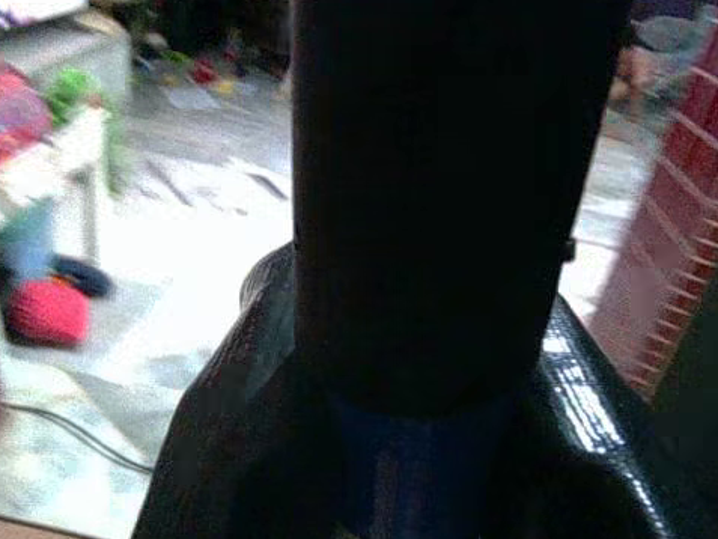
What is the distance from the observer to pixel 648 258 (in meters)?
0.682

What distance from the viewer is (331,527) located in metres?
0.063

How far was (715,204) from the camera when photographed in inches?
22.32

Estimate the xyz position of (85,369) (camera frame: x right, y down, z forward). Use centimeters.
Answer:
(-52.3, 19.0, 116.9)

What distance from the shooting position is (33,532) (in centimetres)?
90.4

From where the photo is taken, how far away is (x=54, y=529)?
2.994ft

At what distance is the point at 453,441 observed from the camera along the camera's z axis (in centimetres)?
6.2

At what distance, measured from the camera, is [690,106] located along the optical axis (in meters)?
0.641

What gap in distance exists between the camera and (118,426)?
1.074 m

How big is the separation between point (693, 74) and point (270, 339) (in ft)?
2.359

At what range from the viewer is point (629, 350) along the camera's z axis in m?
0.688

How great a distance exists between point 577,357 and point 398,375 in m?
0.020

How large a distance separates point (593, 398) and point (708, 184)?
61.6cm

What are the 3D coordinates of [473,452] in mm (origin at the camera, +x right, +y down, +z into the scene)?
(12, 18, 64)

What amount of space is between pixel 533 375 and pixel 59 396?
47.30 inches

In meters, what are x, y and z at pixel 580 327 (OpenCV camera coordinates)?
(0.024, 0.006, 0.069)
